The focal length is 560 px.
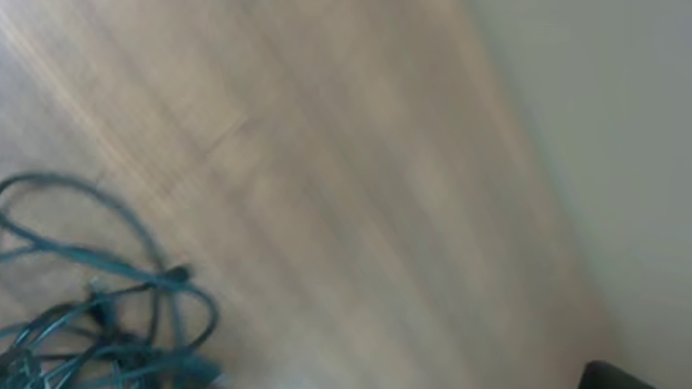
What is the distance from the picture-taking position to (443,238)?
1.780ft

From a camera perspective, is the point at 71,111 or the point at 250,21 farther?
the point at 250,21

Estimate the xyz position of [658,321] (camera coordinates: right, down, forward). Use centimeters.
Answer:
(38.9, 15.8, 71.3)

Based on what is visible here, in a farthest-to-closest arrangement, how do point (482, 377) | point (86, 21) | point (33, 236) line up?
point (482, 377), point (86, 21), point (33, 236)

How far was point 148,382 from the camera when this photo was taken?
33.4 cm

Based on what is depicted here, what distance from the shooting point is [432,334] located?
52.4cm

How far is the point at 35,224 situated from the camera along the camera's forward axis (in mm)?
295

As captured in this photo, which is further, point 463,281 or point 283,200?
point 463,281

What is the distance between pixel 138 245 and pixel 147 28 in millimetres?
137

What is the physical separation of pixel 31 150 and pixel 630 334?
74.6 centimetres

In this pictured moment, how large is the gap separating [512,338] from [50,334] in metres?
0.475

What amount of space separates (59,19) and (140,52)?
4.9 cm

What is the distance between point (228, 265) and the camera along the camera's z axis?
1.235ft

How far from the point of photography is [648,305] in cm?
70.7

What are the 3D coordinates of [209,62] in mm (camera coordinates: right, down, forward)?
(-93, -90, 375)

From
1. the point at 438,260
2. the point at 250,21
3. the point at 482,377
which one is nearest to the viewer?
the point at 250,21

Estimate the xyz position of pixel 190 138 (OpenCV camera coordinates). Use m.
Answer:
(-0.103, -0.037, 0.362)

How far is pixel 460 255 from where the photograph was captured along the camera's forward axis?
22.08 inches

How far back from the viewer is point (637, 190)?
1.989 ft

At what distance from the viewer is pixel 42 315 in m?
0.295

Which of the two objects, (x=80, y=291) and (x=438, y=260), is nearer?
(x=80, y=291)

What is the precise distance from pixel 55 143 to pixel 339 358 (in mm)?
264

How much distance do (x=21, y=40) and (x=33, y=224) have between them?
101 mm
